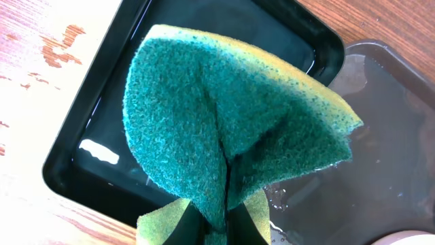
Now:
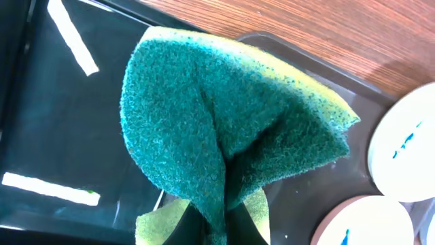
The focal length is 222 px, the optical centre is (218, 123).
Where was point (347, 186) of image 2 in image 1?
[406, 218]
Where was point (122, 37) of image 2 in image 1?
[237, 18]
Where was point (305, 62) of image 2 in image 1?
[409, 82]
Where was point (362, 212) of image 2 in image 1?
out of view
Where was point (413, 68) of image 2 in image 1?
out of view
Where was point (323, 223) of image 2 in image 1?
out of view
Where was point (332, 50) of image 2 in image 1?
out of view
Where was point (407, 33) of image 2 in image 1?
out of view
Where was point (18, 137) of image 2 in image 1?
[117, 93]
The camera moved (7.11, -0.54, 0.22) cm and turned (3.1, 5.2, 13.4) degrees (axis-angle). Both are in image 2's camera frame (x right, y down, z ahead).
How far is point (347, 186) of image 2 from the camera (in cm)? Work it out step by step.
Match in image 1: (406, 218)
Lens distortion: small
Corrected for the turn = (406, 218) rotated by (-3.1, -5.2, -13.4) degrees = (394, 183)
Disparity in x = 394 - 347 = 47 px
Pixels from centre = 394 - 218 = 176 px
Depth = (focal length * move right - pixels from centre * move ahead) / disparity = (222 * 7.11 - 176 * 0.22) / 47 = (1578.42 - 38.72) / 47 = 1539.7 / 47 = 32.8 cm
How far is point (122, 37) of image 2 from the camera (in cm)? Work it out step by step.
Match in image 1: (237, 18)
Lens distortion: small
Corrected for the turn = (237, 18) rotated by (-3.1, -5.2, -13.4) degrees = (194, 33)
Disparity in x = 194 - 122 = 72 px
Pixels from centre = 194 - 218 = -24 px
Depth = (focal length * move right - pixels from centre * move ahead) / disparity = (222 * 7.11 - (-24) * 0.22) / 72 = (1578.42 - (-5.28)) / 72 = 1583.7 / 72 = 22.0 cm
